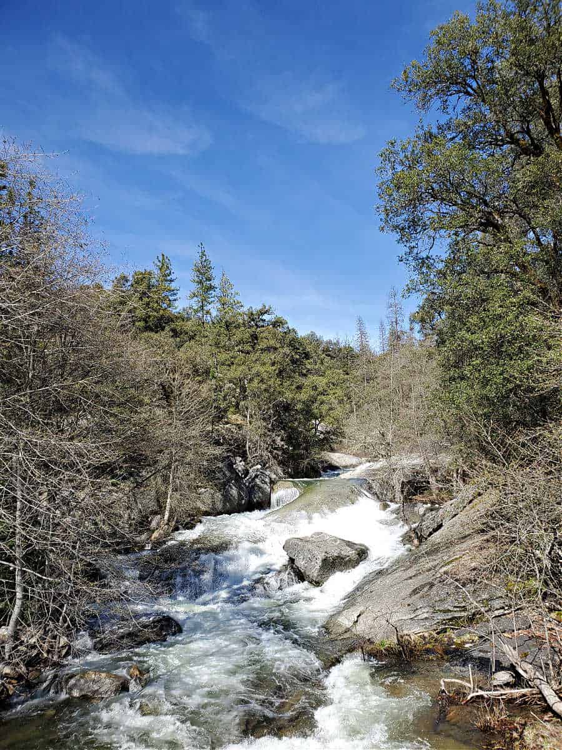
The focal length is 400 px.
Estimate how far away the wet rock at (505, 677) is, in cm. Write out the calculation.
Edges: (491, 678), (515, 679)
True span ≈ 34.4 cm
Span in pixels = √((515 − 491)² + (679 − 678)²) = 24 px
Depth = focal length × true span ÷ span in pixels = 400 × 34.4 ÷ 24 = 573.3 cm
